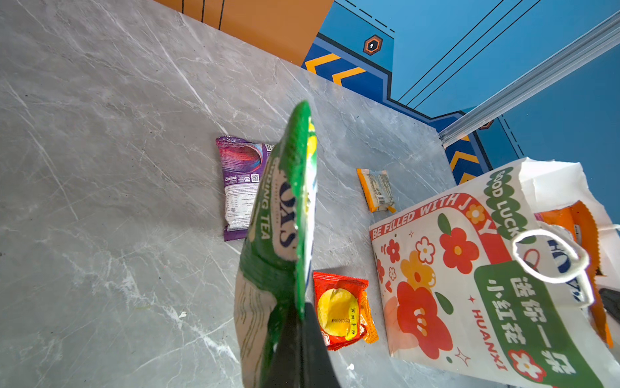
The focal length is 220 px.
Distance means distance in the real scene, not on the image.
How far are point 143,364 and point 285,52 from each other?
59.1 centimetres

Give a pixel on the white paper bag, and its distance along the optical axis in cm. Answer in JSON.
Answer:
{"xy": [472, 269], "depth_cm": 25.3}

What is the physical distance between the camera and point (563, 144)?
0.581 meters

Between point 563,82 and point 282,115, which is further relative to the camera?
point 563,82

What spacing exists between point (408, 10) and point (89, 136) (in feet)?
2.028

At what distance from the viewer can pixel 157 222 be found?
281 millimetres

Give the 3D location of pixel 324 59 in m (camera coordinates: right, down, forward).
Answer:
(0.036, -0.320, 0.562)

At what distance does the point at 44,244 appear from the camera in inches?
8.83

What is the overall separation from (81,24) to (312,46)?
42.3 centimetres

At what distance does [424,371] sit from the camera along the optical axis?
1.308 feet

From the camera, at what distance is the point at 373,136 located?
592 mm

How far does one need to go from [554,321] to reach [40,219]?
0.501 meters

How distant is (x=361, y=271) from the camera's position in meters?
0.411

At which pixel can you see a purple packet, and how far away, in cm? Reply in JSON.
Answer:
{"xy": [239, 187], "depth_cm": 32.4}

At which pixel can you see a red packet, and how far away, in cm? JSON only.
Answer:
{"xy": [339, 309], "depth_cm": 32.5}

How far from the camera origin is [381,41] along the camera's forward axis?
1.752 ft

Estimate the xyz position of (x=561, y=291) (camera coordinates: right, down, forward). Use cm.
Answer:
(20.6, 7.4, 19.2)

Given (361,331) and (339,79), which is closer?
(361,331)

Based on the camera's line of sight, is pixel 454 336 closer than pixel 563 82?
Yes

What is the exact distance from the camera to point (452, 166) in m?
0.816
